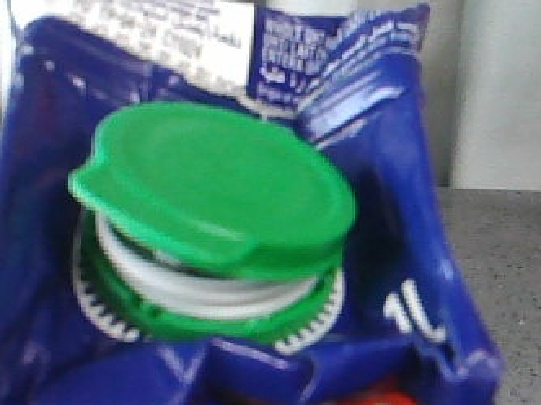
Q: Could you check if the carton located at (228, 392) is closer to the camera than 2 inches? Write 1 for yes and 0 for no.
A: 0
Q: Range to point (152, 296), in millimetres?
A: Around 74 millimetres.
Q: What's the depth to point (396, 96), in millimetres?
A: Around 87 millimetres.
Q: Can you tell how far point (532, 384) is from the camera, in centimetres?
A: Around 36 centimetres.
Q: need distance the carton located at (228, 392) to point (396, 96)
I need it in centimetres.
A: Around 4 centimetres.
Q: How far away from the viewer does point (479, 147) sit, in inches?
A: Around 22 inches.
